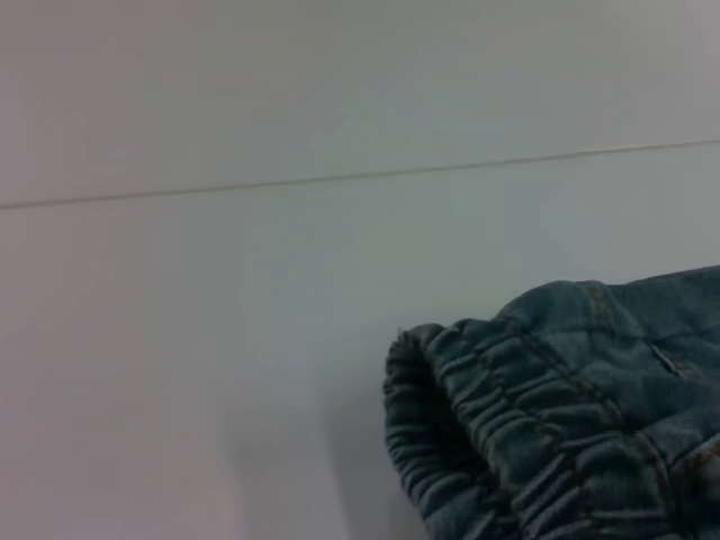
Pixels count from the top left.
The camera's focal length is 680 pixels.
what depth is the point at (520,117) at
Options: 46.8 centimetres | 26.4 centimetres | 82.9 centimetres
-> 46.8 centimetres
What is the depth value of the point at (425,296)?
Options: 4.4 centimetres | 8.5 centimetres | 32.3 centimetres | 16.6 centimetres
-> 32.3 centimetres
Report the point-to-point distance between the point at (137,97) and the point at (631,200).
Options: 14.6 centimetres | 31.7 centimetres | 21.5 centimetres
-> 31.7 centimetres
